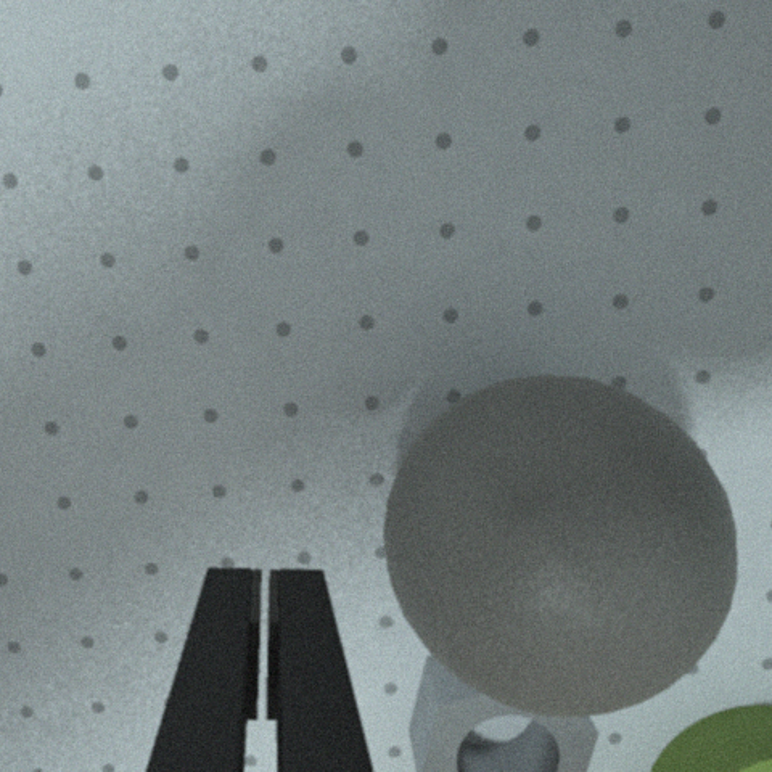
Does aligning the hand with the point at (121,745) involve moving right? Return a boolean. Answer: false
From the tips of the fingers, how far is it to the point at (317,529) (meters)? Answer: 0.082 meters
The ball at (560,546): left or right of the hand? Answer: right
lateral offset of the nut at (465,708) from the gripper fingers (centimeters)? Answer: right 4.6 centimeters
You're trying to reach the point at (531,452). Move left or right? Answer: right
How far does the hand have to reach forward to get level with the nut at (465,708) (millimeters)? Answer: 59 millimeters
